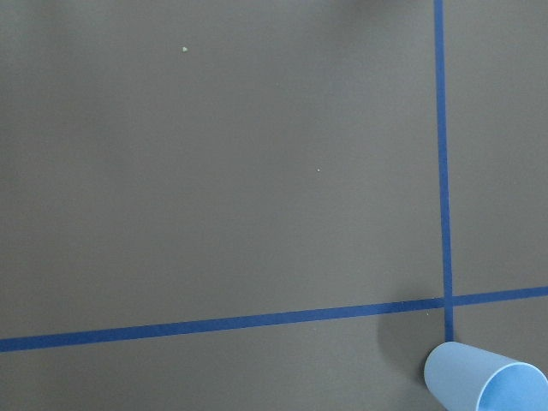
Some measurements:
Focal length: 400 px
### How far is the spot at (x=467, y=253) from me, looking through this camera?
Around 398 millimeters

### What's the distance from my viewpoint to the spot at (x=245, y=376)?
Around 345 millimeters

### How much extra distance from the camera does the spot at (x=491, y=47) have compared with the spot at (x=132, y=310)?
Around 79 millimeters

